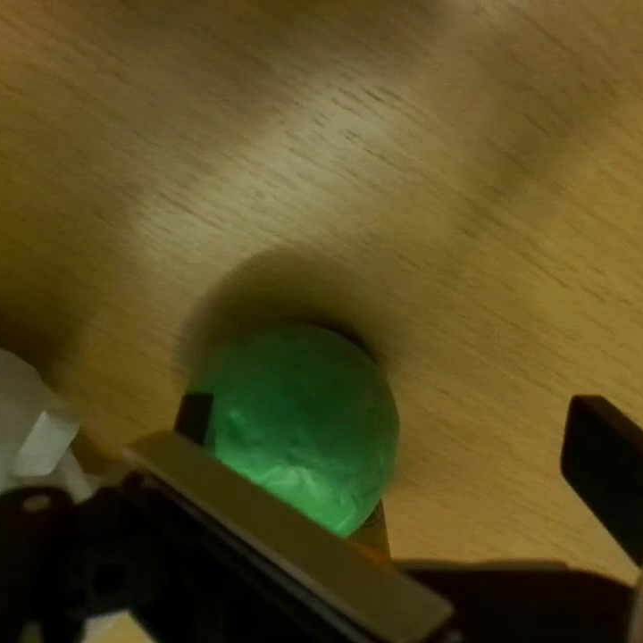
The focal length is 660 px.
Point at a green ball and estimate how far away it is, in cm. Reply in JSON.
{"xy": [303, 431], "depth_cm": 20.0}
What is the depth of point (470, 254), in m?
0.22
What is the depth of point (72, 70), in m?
0.20
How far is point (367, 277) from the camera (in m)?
0.23
